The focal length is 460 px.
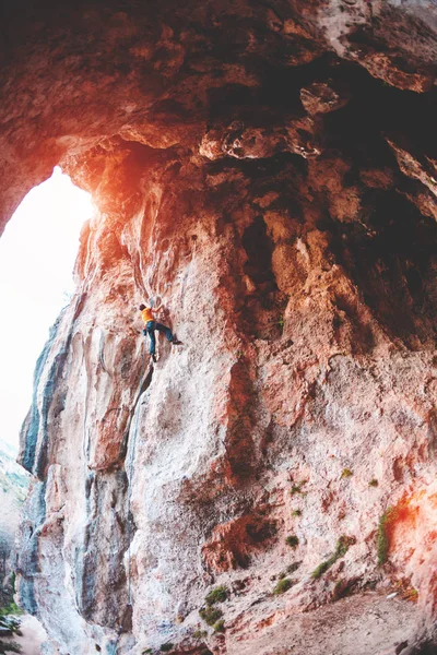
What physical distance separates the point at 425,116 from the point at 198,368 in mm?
8861

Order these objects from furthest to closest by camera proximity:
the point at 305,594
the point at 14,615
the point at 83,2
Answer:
the point at 14,615 → the point at 305,594 → the point at 83,2

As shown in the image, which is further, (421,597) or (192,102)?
(192,102)

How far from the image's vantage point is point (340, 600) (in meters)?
9.77

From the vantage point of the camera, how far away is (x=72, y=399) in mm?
19094

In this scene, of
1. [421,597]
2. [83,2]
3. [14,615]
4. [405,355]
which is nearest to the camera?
[83,2]

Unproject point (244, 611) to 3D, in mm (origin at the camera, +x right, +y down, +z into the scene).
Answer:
(604, 6697, 10867)

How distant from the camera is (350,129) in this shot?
11938 mm

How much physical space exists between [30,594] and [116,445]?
9182 millimetres

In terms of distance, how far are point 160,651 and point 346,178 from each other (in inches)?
522

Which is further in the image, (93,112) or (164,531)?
(164,531)

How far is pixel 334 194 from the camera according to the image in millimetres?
13820

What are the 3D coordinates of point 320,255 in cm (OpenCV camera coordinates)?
(308, -216, 1391)

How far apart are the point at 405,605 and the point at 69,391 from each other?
576 inches

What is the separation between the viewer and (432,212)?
1238 cm

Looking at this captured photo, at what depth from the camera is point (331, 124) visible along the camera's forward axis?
38.5 ft

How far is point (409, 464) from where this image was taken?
10570 mm

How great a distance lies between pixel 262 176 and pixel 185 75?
16.9 ft

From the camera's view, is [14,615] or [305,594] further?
[14,615]

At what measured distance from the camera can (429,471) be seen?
401 inches

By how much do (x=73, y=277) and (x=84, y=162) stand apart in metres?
7.62

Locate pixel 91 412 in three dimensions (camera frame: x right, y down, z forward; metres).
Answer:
(-4.69, 3.12, 17.02)

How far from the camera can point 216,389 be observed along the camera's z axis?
13.5m
